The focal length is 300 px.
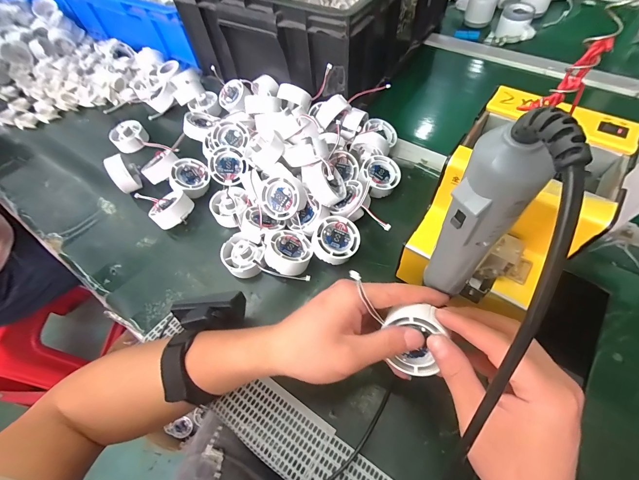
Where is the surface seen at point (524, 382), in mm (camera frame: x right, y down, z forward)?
(127, 88, 186)

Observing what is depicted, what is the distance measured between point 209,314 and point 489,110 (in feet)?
1.106

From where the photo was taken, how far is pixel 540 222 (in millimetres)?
247

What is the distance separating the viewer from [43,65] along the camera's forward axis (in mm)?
673

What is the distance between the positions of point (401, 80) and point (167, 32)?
472 mm

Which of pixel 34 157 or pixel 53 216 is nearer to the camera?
pixel 53 216

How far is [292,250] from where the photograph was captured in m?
0.360

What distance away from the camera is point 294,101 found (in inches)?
18.56

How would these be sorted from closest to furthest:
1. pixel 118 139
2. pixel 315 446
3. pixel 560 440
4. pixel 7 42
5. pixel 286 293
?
pixel 560 440
pixel 315 446
pixel 286 293
pixel 118 139
pixel 7 42

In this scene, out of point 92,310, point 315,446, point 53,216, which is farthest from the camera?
point 92,310

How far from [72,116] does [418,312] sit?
29.66 inches

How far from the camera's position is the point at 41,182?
52.6 centimetres

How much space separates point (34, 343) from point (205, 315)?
745 mm

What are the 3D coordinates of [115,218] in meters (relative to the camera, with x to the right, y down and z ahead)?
(-0.309, -0.032, 0.456)

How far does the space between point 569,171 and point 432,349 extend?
163 mm

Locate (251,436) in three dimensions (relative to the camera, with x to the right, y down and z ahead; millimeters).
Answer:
(-64, 185, 284)

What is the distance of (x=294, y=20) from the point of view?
417 mm

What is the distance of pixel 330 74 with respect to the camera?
45.1 centimetres

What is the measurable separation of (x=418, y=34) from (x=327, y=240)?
548 millimetres

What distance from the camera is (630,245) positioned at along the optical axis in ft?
1.141

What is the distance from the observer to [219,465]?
43.1 cm

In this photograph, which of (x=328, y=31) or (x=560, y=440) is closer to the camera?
(x=560, y=440)

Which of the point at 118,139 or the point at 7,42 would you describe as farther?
the point at 7,42
